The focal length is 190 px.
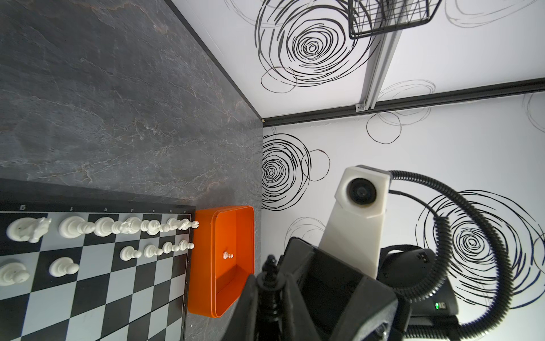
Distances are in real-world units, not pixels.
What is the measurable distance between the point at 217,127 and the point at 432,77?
2.153 ft

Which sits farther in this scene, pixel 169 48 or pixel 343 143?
pixel 343 143

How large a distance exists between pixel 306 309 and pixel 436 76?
0.775 meters

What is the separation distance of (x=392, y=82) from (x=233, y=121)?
515mm

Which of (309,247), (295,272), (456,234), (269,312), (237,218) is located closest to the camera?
(269,312)

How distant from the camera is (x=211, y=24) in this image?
43.0cm

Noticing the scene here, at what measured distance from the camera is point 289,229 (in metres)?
0.755

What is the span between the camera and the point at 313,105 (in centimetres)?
74.8

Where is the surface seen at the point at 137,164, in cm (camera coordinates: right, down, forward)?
(-19.4, -1.3, 27.7)

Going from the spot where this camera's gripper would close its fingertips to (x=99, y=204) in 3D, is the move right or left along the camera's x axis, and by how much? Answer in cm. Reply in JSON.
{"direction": "left", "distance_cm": 19.4}

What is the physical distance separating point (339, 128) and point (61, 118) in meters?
0.761

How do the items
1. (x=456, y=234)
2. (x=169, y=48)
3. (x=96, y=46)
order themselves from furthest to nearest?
(x=456, y=234) → (x=169, y=48) → (x=96, y=46)

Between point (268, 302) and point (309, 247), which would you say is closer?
point (268, 302)

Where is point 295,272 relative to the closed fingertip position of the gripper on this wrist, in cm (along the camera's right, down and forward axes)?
(1.7, 0.9, 3.1)

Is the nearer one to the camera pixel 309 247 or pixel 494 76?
pixel 309 247

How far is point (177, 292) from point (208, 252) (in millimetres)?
72

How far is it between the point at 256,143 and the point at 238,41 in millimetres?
319

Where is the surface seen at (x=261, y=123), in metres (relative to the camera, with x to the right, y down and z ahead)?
(-0.038, -0.193, 0.779)

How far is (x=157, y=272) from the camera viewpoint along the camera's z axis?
0.282 meters

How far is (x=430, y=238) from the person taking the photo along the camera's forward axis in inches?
23.92

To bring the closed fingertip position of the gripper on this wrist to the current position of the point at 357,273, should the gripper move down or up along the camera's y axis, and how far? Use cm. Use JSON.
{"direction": "down", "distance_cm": 1.8}

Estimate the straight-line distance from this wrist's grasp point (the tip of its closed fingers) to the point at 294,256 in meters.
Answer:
0.050

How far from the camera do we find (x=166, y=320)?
293 mm

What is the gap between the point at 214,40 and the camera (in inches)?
18.48

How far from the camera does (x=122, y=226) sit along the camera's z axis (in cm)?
20.2

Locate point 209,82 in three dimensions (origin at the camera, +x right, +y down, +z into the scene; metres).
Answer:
(-0.146, -0.202, 0.453)

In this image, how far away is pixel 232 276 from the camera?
1.657 feet
